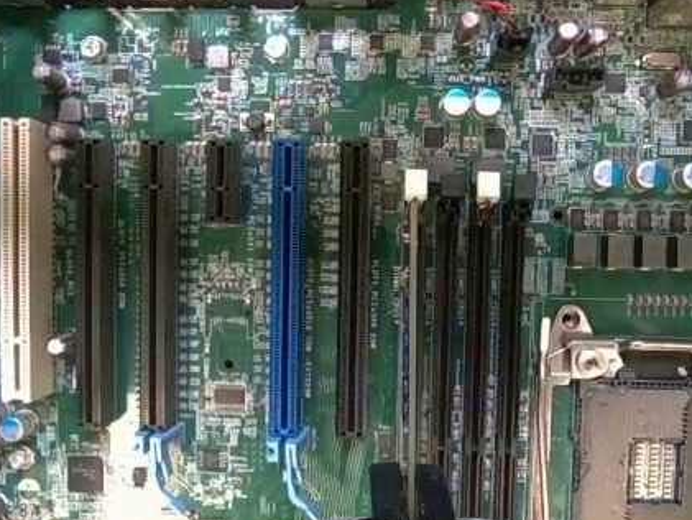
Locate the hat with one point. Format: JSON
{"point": null}
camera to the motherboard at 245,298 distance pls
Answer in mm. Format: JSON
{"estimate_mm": 207}
